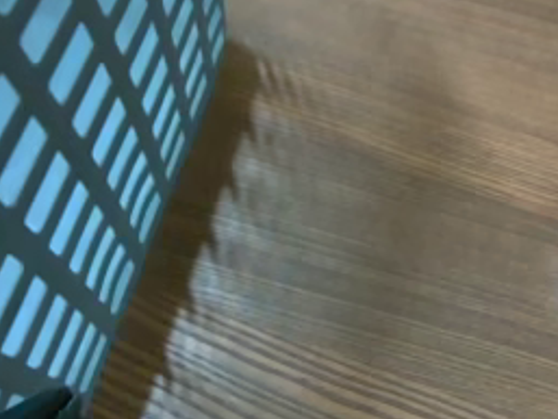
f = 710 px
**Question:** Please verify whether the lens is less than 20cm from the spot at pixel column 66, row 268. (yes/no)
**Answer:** no

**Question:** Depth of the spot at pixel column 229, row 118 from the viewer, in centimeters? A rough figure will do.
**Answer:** 45cm, roughly.

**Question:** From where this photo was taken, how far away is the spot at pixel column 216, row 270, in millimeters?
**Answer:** Approximately 409mm.

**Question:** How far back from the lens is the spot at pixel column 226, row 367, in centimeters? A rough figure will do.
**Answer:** The camera is 39cm from the spot at pixel column 226, row 367.

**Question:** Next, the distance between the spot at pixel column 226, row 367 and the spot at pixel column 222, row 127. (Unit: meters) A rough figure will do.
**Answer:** Roughly 0.15m.

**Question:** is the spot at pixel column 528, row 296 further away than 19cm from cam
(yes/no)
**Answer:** yes

